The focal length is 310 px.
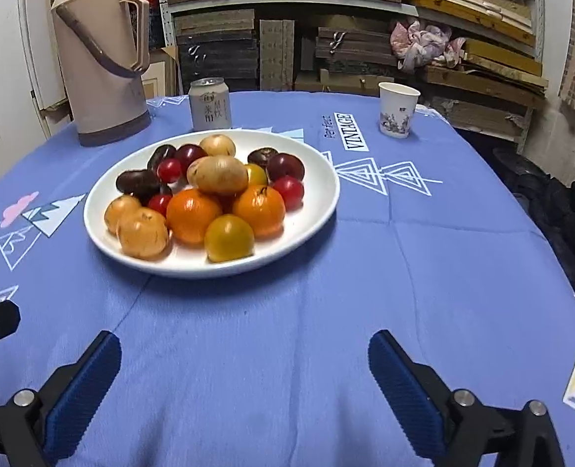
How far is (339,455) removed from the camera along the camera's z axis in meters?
0.136

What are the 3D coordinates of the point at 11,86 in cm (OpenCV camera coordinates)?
(-127.7, -75.5, 86.8)

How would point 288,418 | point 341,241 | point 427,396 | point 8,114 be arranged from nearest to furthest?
point 427,396
point 288,418
point 341,241
point 8,114

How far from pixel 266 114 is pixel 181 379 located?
494 millimetres

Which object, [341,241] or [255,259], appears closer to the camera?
[255,259]

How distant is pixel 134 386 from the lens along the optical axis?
16.0 cm

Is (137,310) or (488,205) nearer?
(137,310)

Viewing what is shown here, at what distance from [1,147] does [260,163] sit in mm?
1454

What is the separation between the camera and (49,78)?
1091mm

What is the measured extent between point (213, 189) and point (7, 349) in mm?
231

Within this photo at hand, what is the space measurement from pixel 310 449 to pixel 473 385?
121 mm

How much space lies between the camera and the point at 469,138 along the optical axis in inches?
50.01

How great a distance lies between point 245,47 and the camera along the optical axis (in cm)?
123.6

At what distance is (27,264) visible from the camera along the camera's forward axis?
23.6 cm

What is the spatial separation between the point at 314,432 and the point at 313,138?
0.410 meters

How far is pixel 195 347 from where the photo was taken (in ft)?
0.620

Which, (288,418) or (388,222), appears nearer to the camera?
(288,418)

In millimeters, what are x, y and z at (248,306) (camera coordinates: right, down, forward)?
(-28, 54, 218)

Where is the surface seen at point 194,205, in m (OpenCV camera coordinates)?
(-0.075, -0.024, 0.236)

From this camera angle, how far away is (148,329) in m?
0.196

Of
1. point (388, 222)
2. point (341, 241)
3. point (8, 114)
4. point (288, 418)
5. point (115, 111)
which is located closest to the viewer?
point (288, 418)

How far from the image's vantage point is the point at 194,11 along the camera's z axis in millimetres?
1119

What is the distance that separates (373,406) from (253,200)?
0.584 feet
